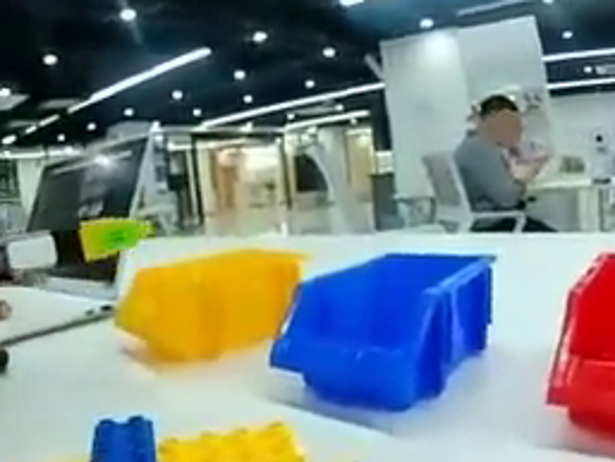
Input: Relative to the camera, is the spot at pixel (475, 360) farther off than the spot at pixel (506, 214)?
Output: no
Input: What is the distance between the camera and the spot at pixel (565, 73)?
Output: about 512.7 cm
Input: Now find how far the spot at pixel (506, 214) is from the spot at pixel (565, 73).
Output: about 377.2 cm
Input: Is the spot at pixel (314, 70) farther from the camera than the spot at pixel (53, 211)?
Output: yes
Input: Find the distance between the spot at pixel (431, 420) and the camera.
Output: about 30.3 cm
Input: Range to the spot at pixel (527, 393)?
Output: about 31.8 cm
